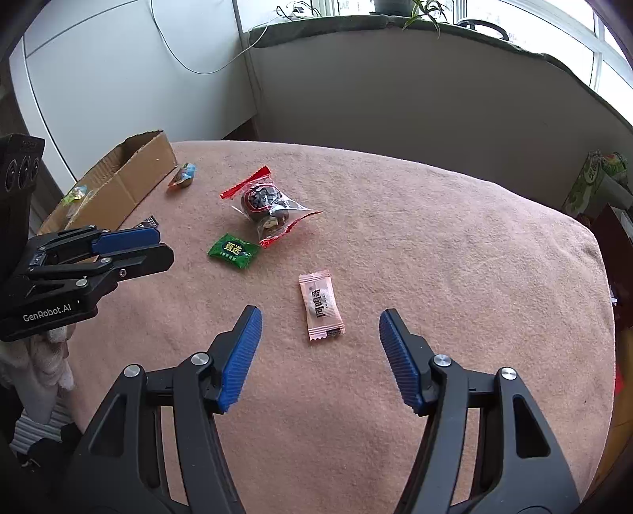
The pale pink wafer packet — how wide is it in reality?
2.0 cm
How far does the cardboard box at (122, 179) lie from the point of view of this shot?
22.9 cm
